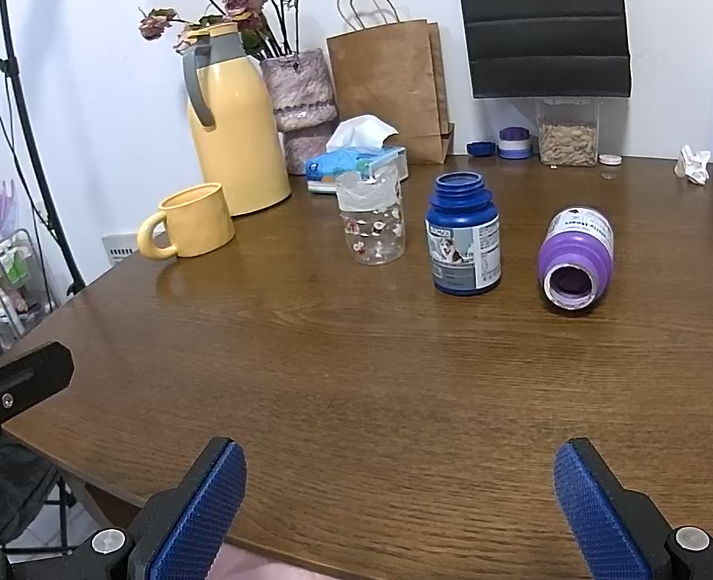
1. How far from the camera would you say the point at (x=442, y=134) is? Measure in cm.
Somewhere near 82.4 centimetres.
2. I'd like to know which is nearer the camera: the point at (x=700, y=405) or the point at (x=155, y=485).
I'd say the point at (x=700, y=405).
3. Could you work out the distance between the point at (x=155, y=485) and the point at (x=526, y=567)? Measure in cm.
I get 23.6 centimetres.
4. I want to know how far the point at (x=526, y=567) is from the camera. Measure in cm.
19.2 centimetres from the camera.
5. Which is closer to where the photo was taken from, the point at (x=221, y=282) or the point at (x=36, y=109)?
The closer one is the point at (x=221, y=282).
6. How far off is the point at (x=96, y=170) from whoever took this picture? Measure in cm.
Around 131.7 centimetres.
